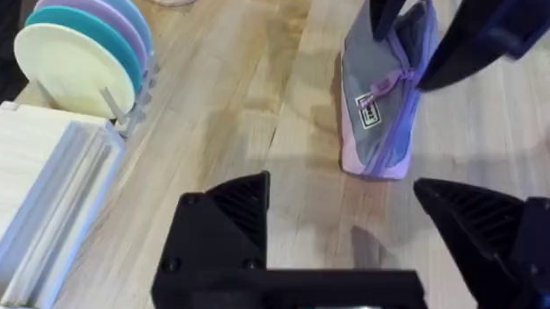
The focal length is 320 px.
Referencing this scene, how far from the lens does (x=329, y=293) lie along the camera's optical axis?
97 mm

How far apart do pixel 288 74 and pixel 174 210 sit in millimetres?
226

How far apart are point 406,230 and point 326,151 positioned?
11.8cm

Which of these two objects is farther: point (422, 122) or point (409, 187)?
point (422, 122)

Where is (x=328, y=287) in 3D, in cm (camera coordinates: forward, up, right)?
(9.7, -4.0, 1.6)

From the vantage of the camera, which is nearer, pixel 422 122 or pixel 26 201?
pixel 26 201

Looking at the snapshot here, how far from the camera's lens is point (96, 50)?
0.297 metres

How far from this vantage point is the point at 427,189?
0.608 ft

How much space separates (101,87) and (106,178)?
9.5 cm

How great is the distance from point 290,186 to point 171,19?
311mm

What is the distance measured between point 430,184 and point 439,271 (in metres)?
0.173

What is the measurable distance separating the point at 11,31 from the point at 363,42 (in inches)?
78.57

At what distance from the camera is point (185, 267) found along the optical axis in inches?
4.59

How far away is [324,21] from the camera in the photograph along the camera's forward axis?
0.485m

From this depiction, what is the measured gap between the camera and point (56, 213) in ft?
0.984

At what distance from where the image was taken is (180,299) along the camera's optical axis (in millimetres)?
111

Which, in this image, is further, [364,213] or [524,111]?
[524,111]

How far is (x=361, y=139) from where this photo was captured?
0.329 meters

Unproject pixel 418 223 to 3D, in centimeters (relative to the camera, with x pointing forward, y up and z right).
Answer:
(33.5, -7.2, 14.9)

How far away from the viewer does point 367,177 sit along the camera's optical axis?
35.8cm

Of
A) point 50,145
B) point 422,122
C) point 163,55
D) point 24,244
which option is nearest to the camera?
point 24,244

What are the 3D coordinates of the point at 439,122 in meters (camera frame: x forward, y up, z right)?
(0.402, 0.039, 0.204)

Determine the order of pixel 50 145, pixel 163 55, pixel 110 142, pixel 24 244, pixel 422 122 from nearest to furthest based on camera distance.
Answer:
pixel 24 244 < pixel 50 145 < pixel 110 142 < pixel 422 122 < pixel 163 55
